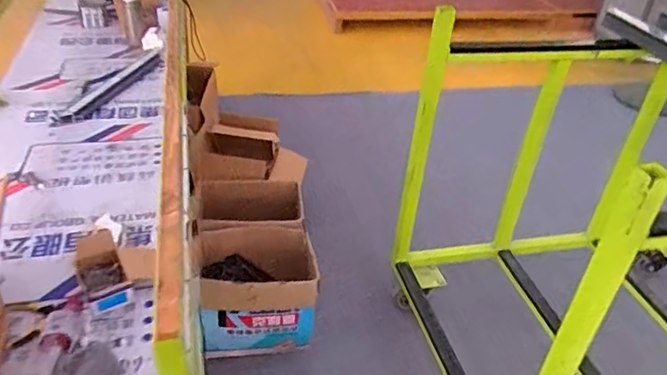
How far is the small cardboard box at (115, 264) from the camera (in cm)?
115.0
